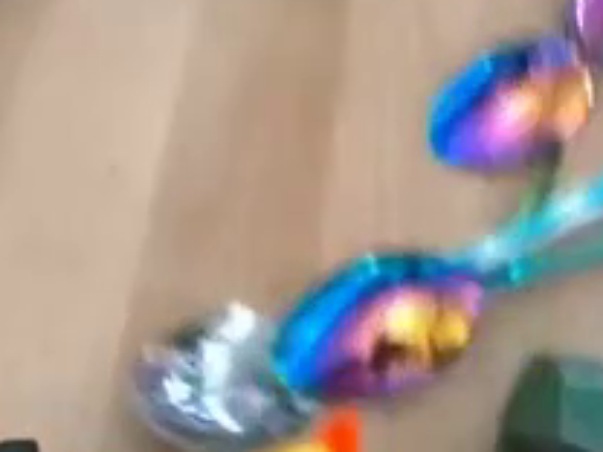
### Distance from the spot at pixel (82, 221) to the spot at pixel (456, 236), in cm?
10.5

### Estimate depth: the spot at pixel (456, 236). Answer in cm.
27.3

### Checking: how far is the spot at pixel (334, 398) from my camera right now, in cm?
23.6

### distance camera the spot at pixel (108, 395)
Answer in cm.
22.9

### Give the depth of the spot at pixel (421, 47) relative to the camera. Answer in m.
0.312

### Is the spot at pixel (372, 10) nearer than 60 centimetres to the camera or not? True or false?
True.

